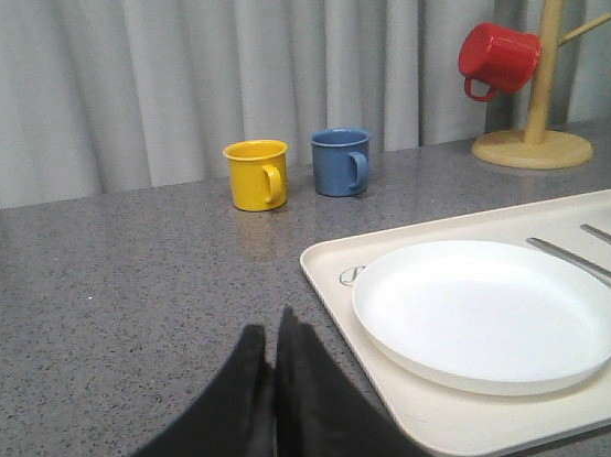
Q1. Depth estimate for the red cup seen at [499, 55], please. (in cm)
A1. 65.0 cm

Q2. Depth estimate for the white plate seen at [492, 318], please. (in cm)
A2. 40.4 cm

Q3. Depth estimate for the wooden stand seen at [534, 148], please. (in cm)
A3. 73.2 cm

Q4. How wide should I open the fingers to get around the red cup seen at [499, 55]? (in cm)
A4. 9.0 cm

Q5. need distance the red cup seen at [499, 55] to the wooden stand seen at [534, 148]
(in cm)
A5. 15.0 cm

